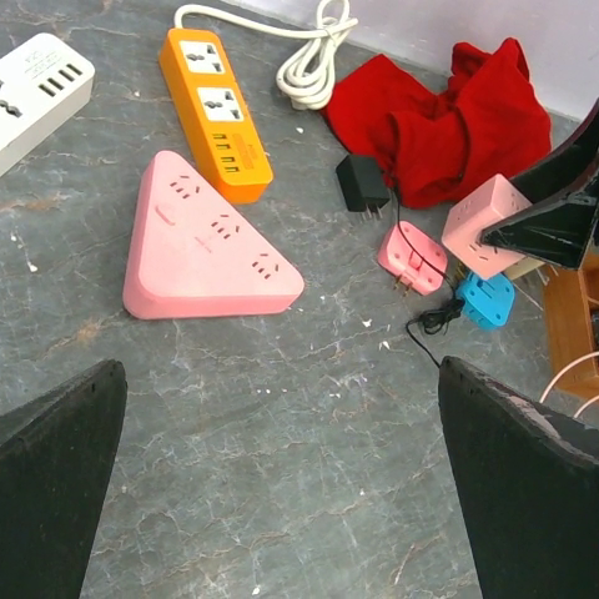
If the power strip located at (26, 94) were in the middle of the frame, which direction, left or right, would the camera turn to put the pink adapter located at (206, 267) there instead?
right
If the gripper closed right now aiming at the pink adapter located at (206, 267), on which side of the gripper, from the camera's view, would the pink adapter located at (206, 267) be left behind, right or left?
left
